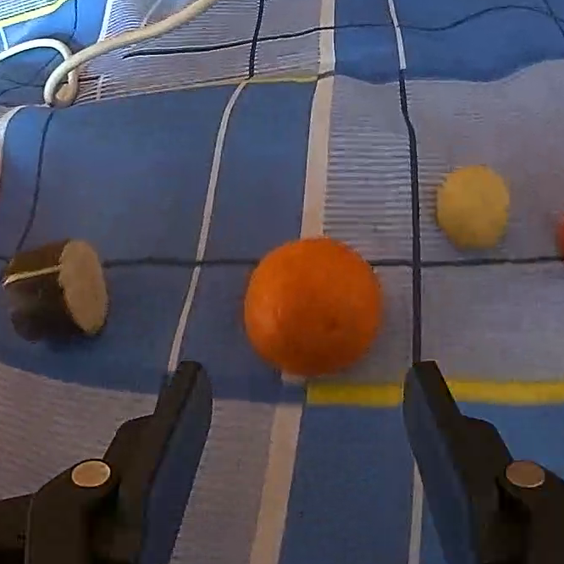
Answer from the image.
Q1. If the orange at (315, 302) tows the small yellow fruit at (475, 196) behind it, which way is the pair heading in the image, right or left?
A1. Left.

Q2. For an arm entering from the right edge of the camera's view, which of the small yellow fruit at (475, 196) or the orange at (315, 302) is first in line?
A2. The small yellow fruit.

